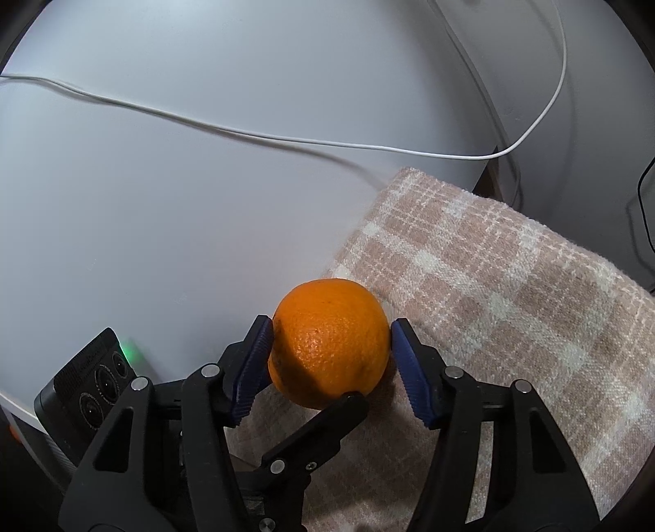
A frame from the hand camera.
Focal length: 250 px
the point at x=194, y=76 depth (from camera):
0.098 metres
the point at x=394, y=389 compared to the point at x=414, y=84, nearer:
the point at x=394, y=389
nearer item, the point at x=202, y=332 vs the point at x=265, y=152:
the point at x=265, y=152
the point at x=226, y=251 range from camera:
0.154 metres
